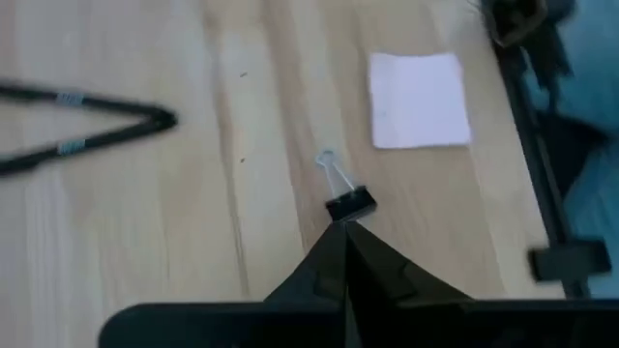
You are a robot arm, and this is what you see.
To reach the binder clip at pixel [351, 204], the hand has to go right.
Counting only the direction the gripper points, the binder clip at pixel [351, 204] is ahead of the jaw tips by 108 millimeters.
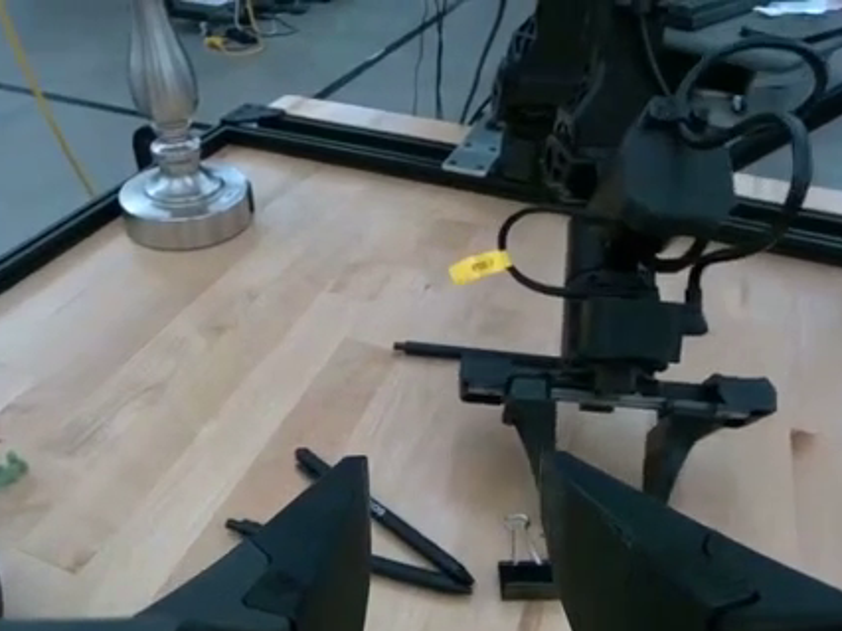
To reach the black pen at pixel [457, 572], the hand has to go right.
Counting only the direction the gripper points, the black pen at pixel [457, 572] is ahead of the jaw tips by 191 millimeters.
